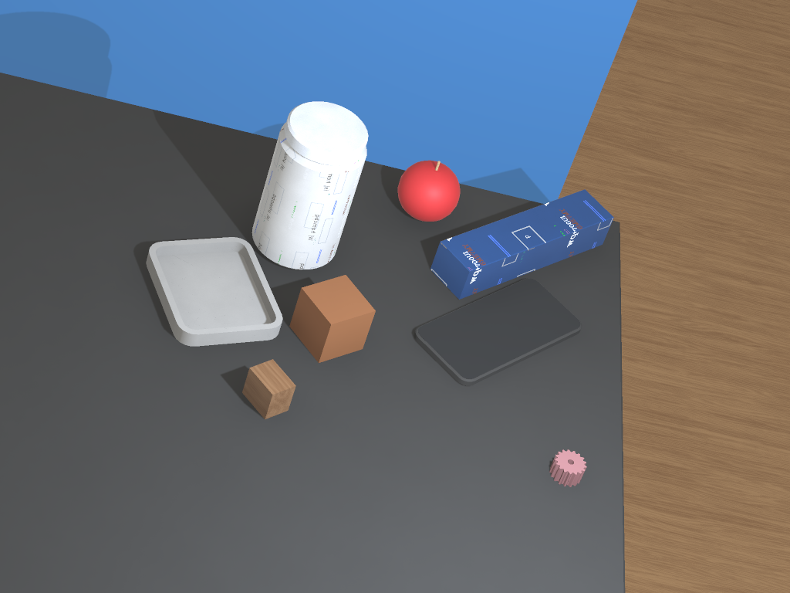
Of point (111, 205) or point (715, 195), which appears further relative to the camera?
point (715, 195)

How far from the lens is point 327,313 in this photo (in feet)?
6.530

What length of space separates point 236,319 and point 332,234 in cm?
12.4

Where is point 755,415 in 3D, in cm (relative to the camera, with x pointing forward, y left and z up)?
(350.2, -55.8, -18.3)

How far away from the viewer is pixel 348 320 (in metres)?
1.993

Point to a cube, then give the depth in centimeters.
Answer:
(332, 318), 198.7 centimeters

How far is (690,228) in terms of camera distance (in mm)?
3799

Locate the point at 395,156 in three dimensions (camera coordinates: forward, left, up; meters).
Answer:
(2.663, 0.000, 0.165)

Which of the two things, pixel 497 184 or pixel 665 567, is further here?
pixel 665 567

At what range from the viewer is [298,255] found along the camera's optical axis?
6.808ft

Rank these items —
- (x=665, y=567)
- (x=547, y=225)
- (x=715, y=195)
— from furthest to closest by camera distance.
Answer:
(x=715, y=195)
(x=665, y=567)
(x=547, y=225)

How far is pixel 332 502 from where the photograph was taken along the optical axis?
1.898 meters

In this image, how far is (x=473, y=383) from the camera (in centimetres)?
204.0

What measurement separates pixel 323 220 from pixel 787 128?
2184mm

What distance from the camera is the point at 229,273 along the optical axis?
2064mm

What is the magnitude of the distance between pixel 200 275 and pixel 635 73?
2154 mm

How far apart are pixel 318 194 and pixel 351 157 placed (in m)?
0.046

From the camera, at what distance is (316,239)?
2.065 meters

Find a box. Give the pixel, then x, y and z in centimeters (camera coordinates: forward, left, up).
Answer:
(521, 243), at (214.4, -11.9, 5.0)
